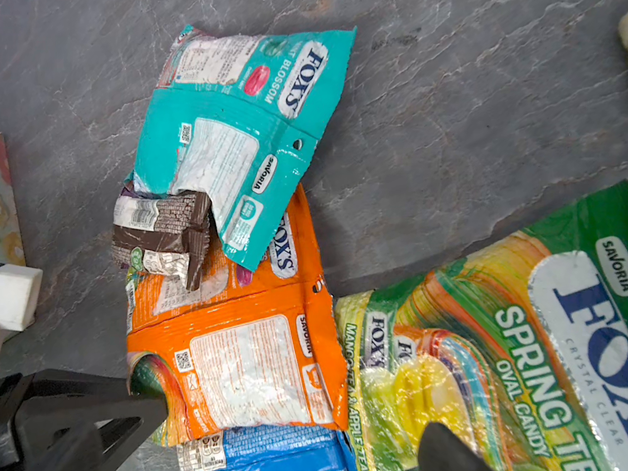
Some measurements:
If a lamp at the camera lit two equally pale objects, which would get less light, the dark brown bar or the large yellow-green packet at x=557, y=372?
the dark brown bar
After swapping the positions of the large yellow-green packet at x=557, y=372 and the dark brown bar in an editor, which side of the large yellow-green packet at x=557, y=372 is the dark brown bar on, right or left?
right
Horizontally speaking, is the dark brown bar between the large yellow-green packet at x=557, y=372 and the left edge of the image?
yes
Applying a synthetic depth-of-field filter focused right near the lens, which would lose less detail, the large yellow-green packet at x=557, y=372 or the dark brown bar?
the large yellow-green packet
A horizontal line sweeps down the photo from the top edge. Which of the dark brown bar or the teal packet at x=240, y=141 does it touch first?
the teal packet
